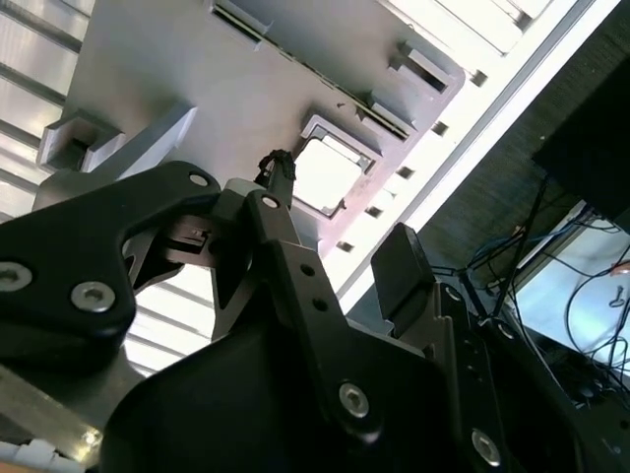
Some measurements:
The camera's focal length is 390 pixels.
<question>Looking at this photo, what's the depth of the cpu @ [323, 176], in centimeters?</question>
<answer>27.3 cm</answer>
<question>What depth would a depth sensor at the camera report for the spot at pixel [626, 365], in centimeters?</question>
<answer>149.3 cm</answer>
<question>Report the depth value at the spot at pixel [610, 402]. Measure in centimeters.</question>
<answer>162.5 cm</answer>
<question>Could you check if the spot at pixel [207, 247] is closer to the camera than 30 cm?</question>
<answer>yes</answer>
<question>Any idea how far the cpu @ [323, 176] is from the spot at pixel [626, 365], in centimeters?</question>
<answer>180.0 cm</answer>
